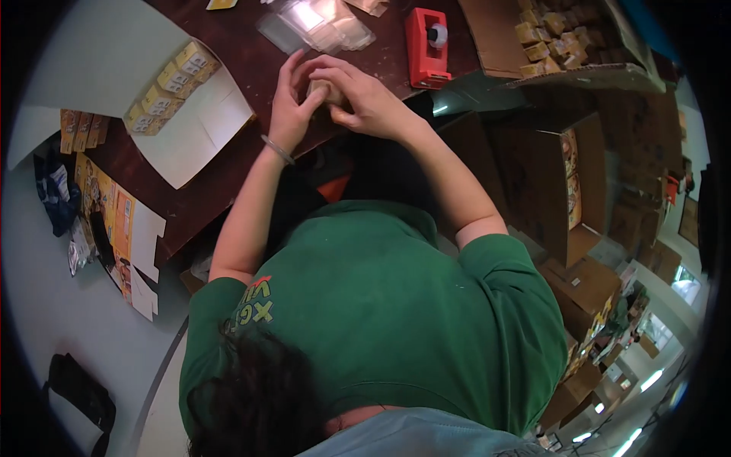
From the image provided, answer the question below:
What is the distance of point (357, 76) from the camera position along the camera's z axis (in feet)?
0.847

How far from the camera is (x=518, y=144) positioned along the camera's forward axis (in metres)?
0.572

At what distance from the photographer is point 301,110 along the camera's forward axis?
0.906ft

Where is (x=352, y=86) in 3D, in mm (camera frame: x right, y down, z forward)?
(-9, -168, 254)

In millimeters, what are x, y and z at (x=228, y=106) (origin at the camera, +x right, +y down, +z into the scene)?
(-237, -212, 335)

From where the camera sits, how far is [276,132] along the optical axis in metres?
0.290

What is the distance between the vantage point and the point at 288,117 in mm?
281

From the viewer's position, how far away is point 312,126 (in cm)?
39.8

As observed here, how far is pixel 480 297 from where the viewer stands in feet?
0.648

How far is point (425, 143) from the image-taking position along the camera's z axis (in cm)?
29.7

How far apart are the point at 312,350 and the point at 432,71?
1.330ft

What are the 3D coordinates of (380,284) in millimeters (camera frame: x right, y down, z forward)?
(20, 60, 224)

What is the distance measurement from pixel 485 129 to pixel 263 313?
0.730m

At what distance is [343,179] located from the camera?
1.863 feet

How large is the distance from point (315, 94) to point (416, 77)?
190 millimetres
